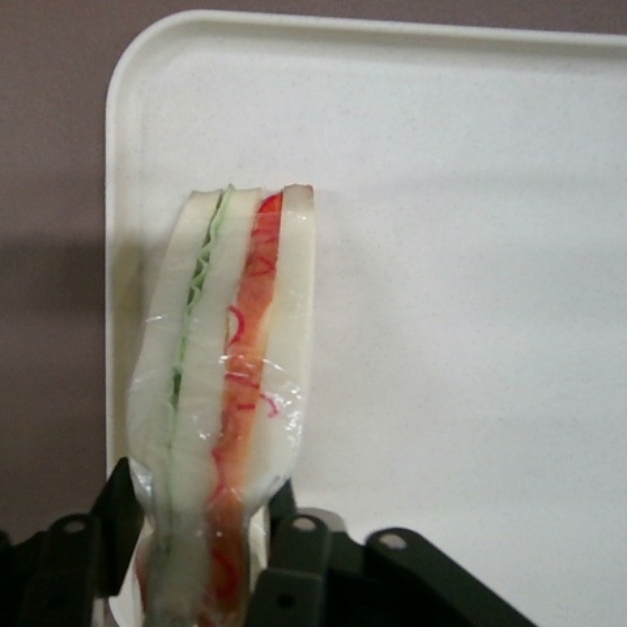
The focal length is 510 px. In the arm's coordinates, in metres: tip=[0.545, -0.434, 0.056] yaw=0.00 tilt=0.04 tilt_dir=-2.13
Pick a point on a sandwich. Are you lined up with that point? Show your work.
Sandwich: pixel (224, 393)
Spot straight below the gripper: (205, 482)
Offset right in the image: about 0.008 m
Offset up in the image: about 0.040 m
Image right, in the arm's axes = (cos(yaw), sin(yaw)) = (cos(0.00), sin(0.00)) = (1.000, 0.000)
Image up, in the arm's axes = (-sin(yaw), cos(yaw)) = (0.000, 1.000)
Move = offset right * image right + offset up * image up = 0.008 * (1.000, 0.000) + 0.040 * (0.000, 1.000) = (0.008, 0.040) m
New position = tip + move = (0.545, -0.434) + (0.008, 0.040) = (0.553, -0.394) m
Distance to move = sqrt(0.008^2 + 0.040^2) = 0.041 m
Lined up (within 0.02 m)? 0.041 >= 0.02, so no
